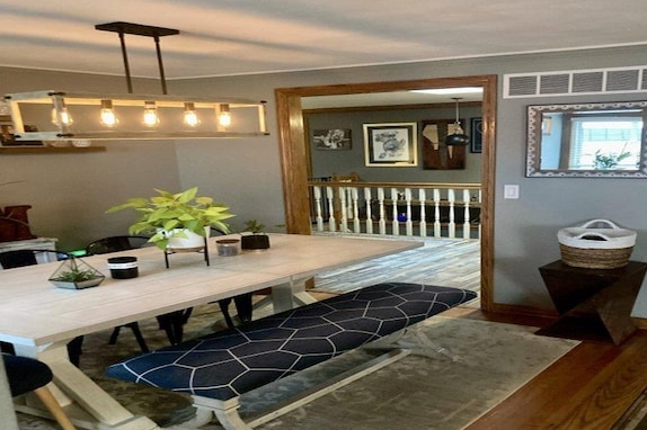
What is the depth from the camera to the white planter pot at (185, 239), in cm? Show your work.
Opposite edges: (161, 236), (204, 236)
True size parallel to the image plane ~ 23.6 cm
Apparent size = 204 - 161 = 43 px
Focal length ~ 570 px
Depth = focal length * true size / apparent size = 570 * 23.6 / 43 = 312.8 cm
